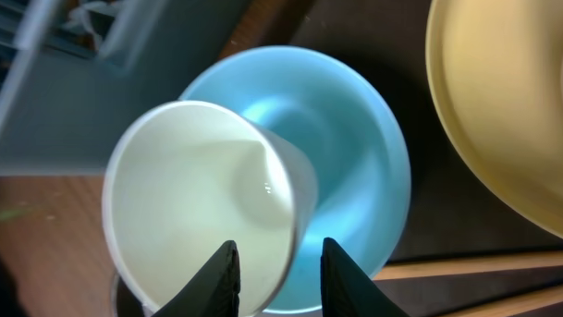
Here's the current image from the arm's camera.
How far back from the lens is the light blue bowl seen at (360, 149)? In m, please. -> 0.159m.
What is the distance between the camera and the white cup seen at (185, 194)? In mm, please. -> 134mm.
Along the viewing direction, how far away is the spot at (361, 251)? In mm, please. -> 146mm.
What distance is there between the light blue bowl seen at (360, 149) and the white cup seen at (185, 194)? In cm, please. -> 9.0cm.
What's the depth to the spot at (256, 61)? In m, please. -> 0.142m.
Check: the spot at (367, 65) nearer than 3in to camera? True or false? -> False.
